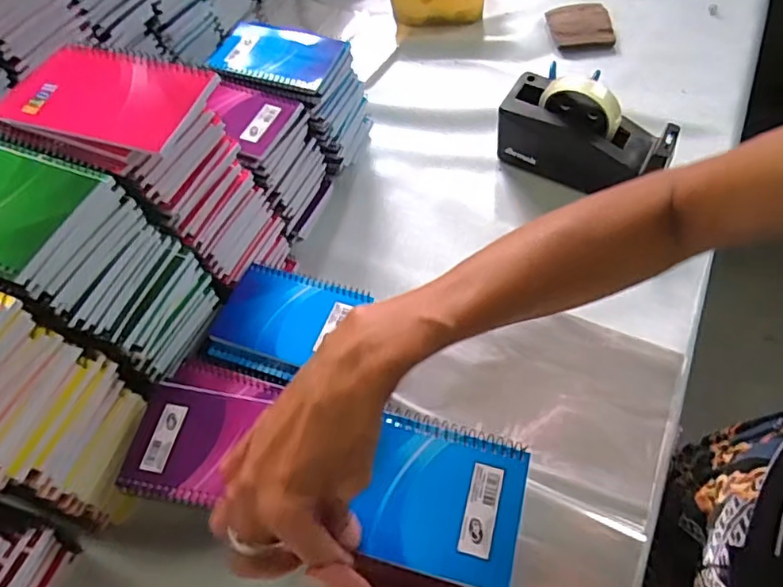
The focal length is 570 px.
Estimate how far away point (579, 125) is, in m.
0.623
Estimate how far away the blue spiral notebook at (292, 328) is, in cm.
52.0
